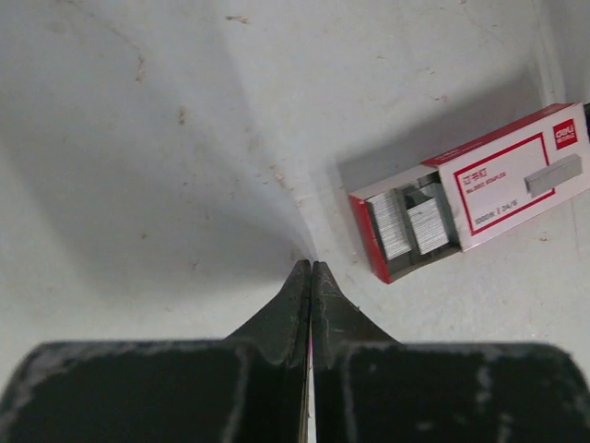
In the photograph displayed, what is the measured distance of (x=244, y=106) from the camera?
0.138 metres

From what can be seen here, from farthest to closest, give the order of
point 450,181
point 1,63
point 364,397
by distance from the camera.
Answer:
point 450,181 → point 1,63 → point 364,397

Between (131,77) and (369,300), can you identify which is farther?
(369,300)

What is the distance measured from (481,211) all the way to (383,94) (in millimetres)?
59

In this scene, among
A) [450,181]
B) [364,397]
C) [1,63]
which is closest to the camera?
[364,397]

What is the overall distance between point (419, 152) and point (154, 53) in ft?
0.339

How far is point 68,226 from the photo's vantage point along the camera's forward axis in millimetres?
131

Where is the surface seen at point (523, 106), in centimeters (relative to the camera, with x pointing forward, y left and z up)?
(16.7, -10.0, 5.0)

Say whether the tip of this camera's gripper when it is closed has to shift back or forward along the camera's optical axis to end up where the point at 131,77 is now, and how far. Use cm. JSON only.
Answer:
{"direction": "back", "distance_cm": 2.1}

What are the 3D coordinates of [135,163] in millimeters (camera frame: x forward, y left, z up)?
(133, 52, 19)

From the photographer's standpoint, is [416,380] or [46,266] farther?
[46,266]

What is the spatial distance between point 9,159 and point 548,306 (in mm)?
231

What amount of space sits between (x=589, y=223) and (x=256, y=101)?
0.171 meters

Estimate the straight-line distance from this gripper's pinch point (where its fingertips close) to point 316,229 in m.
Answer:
0.016

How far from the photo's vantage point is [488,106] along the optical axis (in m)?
0.162

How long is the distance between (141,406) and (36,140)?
12.2 cm

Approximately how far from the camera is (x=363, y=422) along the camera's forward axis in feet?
0.097

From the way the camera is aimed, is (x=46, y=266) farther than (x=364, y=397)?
Yes

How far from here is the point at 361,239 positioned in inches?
6.19

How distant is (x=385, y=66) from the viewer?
148 millimetres

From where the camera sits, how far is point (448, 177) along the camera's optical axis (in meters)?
0.146

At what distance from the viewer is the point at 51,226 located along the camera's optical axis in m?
0.130

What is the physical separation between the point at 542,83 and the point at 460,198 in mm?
71

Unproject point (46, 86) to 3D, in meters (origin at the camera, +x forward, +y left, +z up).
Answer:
(0.123, 0.075, 0.041)

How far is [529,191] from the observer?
155 mm

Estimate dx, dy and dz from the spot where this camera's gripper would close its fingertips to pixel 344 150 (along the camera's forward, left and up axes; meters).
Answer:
(0.001, -0.013, 0.045)

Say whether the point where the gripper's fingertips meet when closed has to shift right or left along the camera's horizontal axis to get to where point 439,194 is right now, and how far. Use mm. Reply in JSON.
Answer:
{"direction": "right", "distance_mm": 49}
